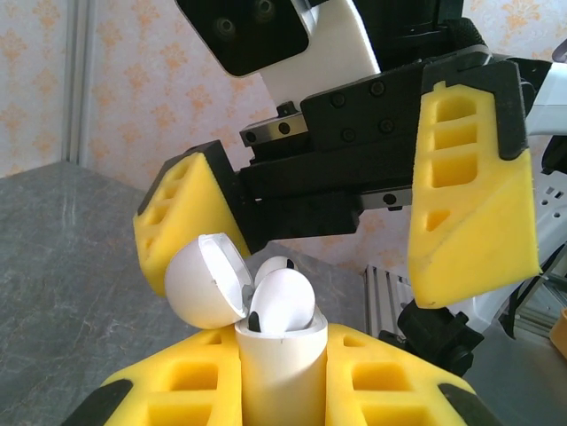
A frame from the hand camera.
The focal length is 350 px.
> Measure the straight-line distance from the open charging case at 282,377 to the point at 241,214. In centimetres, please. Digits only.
11.1
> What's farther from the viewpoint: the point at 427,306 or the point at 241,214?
point at 241,214
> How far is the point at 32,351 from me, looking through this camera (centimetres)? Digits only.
36.7
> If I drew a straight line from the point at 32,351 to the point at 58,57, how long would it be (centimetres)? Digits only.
58.9
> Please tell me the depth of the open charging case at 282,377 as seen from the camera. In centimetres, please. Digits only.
6.9
